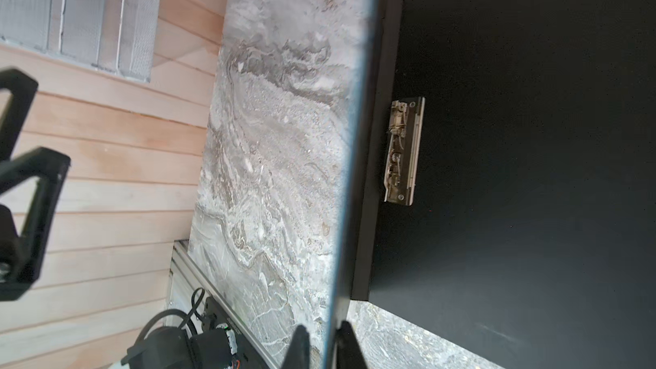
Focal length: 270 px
* **the metal spine clip at (404, 151) grip opening:** 31 millimeters
* **viewer distance to the metal spine clip at (404, 151):** 272 millimeters
